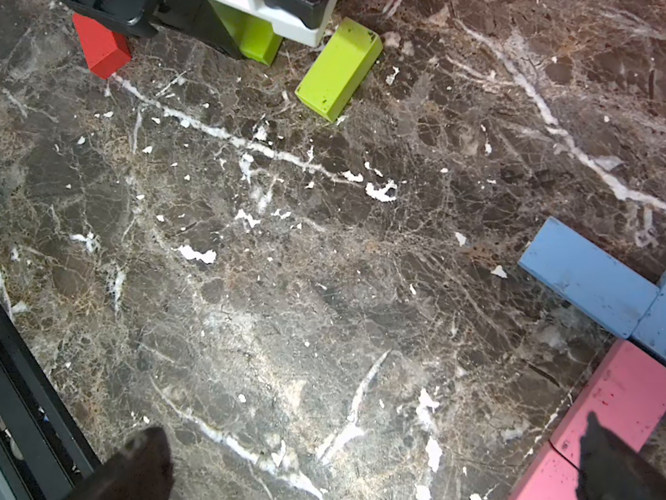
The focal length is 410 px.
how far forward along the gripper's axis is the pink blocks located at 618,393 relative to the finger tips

Approx. 7.6 cm

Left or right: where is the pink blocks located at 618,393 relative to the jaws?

Right

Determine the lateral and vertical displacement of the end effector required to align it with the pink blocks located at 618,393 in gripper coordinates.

Right: 11.7 cm / down: 6.9 cm

